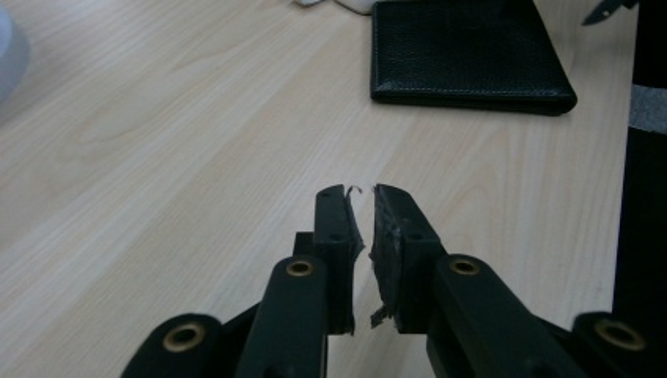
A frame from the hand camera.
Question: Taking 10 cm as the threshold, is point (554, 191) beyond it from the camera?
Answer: yes

